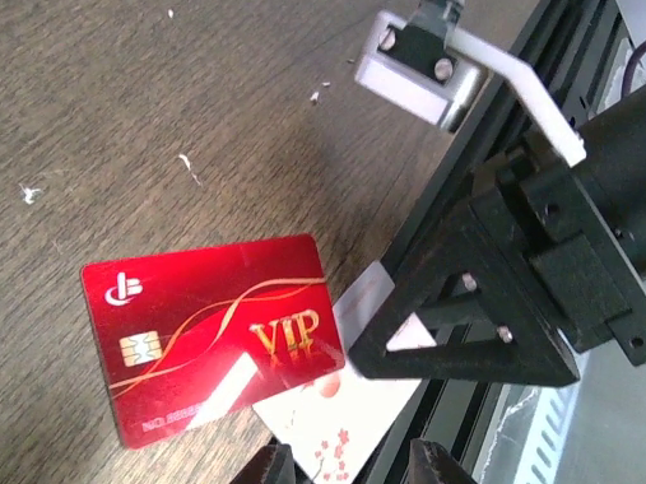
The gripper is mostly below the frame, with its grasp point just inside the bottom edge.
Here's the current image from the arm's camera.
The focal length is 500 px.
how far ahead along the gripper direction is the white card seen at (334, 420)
3.1in
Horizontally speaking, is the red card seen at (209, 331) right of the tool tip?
no
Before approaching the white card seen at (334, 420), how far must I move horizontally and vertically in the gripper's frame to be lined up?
left 0.2in, down 2.0in
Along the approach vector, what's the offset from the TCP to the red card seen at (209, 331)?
2.7in
